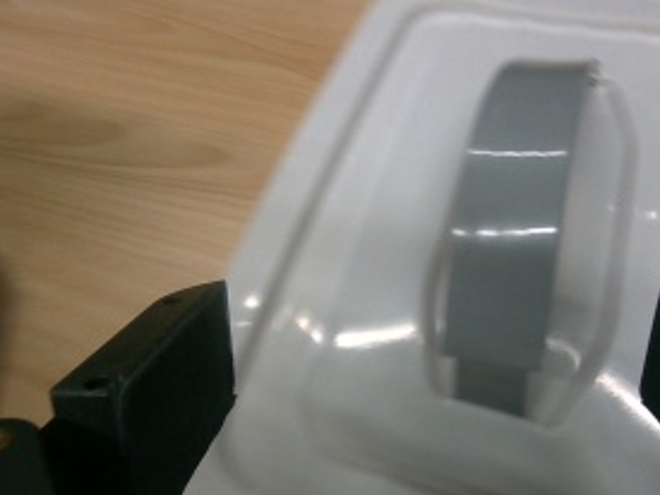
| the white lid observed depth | 13.4 centimetres |
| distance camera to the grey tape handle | 12.1 centimetres |
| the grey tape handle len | 9.1 centimetres |
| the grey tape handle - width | 2.4 centimetres |
